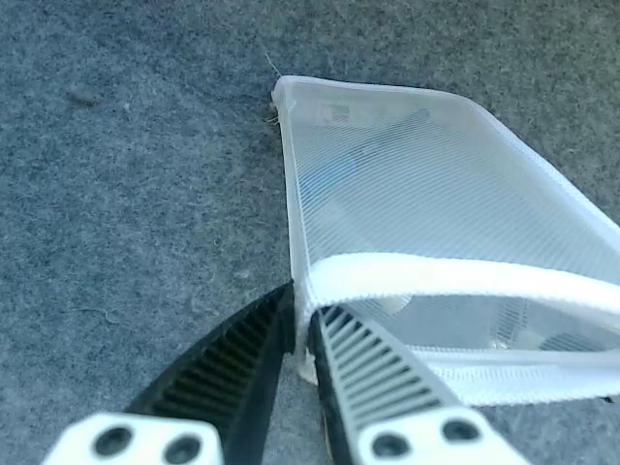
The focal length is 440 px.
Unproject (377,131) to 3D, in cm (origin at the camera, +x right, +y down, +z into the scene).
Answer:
(4.4, -6.4, 28.0)

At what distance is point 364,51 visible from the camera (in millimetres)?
297

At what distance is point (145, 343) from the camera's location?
282 millimetres

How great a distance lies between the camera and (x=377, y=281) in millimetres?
121

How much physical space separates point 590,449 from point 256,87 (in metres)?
0.337

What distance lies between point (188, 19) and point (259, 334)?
25.4 centimetres

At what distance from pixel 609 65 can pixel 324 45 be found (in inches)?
8.01

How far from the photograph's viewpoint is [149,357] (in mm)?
282

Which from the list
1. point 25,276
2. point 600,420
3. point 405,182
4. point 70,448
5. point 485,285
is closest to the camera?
point 70,448

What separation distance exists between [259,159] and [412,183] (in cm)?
10.5

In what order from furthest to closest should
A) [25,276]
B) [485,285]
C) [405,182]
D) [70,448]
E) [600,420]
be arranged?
1. [600,420]
2. [25,276]
3. [405,182]
4. [485,285]
5. [70,448]

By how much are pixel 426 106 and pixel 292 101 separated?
0.294 ft

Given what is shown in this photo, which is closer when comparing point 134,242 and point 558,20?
point 134,242

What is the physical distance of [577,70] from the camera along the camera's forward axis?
0.307 metres

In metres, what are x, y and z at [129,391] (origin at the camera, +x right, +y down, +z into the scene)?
(-0.115, 0.102, 0.281)

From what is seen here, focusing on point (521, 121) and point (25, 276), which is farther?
point (521, 121)

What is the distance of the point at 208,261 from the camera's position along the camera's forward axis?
0.940 feet

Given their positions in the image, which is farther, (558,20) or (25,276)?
(558,20)

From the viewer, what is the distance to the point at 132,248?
283 millimetres

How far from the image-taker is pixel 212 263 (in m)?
0.287

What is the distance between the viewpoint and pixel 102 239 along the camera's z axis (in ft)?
0.927

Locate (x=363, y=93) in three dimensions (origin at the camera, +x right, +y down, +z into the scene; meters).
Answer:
(0.035, -0.090, 0.285)

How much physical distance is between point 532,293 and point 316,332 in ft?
0.205
